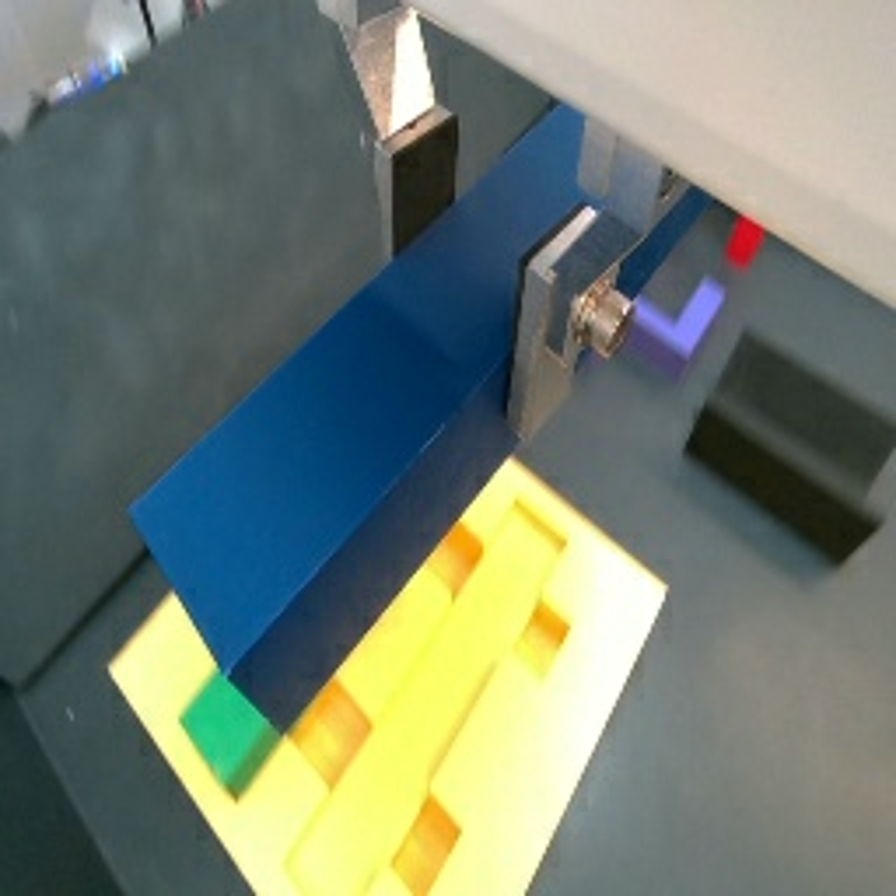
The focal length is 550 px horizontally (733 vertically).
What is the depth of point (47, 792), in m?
0.32
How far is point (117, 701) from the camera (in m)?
0.36
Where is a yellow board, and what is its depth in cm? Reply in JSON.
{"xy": [603, 589], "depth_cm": 32.5}
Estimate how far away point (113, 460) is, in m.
0.38
